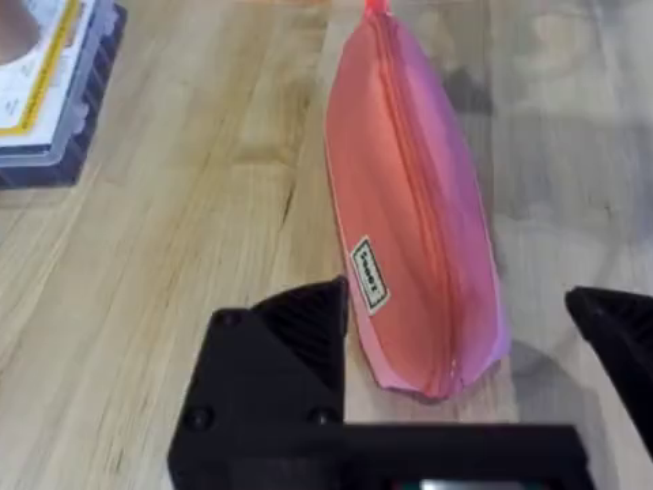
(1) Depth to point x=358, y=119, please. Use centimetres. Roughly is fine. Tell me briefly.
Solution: About 26 centimetres.
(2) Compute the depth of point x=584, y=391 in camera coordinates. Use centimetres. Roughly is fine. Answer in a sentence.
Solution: I'd estimate 26 centimetres.
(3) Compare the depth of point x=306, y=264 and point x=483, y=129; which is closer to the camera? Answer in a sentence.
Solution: The nearer one is point x=306, y=264.
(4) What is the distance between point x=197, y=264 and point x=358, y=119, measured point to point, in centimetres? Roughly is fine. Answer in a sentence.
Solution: They're about 14 centimetres apart.
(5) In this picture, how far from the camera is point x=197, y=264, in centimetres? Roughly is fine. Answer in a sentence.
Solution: Its depth is about 32 centimetres.
